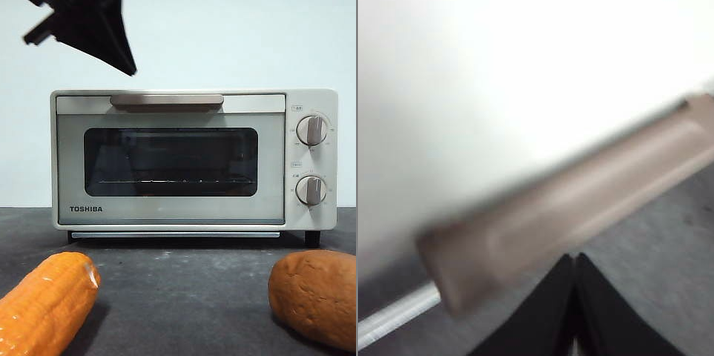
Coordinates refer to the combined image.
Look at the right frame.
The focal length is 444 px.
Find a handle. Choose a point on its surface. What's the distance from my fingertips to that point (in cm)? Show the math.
Where the fingertips would meet: at (578, 265), depth ≈ 12.3 cm
Handle: at (587, 193), depth ≈ 16.2 cm
Forward = object depth - fingertip depth = 16.2 - 12.3 = 3.9 cm
Right of the fingertips ≈ 0.4 cm
Down from the fingertips ≈ -1.7 cm
Total distance = sqrt(forward^2 + right^2 + down^2) = sqrt(3.9^2 + 0.4^2 + (-1.7)^2) = 4.3 cm
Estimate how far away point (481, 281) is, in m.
0.14
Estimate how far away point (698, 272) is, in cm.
37.6
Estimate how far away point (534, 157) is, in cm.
15.3
